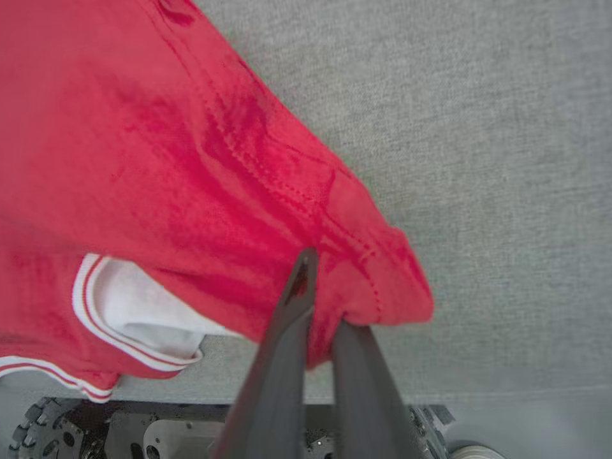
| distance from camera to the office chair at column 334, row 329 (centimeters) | no office chair visible |
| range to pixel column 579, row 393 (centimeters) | 12.0 |
